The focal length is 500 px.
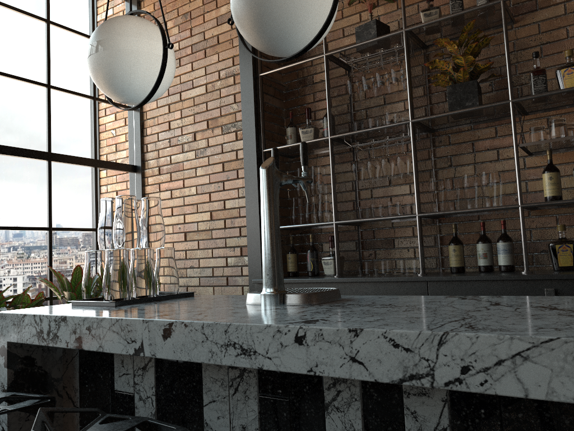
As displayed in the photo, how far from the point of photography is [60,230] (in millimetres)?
3718

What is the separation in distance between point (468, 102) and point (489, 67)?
1.02ft

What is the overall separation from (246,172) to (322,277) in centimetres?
97

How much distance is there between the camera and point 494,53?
10.2 ft

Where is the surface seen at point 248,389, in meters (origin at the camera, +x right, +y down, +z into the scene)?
(-0.11, 0.49, 1.39)

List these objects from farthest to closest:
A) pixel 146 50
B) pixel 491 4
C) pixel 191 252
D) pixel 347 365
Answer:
pixel 191 252 → pixel 491 4 → pixel 146 50 → pixel 347 365

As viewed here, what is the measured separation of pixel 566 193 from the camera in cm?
284

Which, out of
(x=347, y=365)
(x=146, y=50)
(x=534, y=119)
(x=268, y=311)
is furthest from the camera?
(x=534, y=119)

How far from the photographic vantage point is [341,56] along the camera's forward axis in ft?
12.2

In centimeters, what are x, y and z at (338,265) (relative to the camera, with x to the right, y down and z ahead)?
(33, 33, 325)

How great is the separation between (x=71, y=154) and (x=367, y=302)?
123 inches

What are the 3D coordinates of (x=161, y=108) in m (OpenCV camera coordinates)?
(-1.06, -0.91, 4.22)

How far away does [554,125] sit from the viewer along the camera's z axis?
103 inches

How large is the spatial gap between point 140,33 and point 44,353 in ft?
4.06

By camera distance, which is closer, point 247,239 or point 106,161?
point 247,239

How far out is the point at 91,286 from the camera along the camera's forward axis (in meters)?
1.90

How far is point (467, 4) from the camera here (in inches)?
126

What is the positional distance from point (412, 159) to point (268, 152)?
114 centimetres

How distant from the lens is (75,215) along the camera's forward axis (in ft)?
12.6

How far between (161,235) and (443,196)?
1.73m

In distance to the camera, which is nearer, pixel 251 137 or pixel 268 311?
pixel 268 311

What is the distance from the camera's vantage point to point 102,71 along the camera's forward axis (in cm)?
183

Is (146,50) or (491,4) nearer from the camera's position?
(146,50)
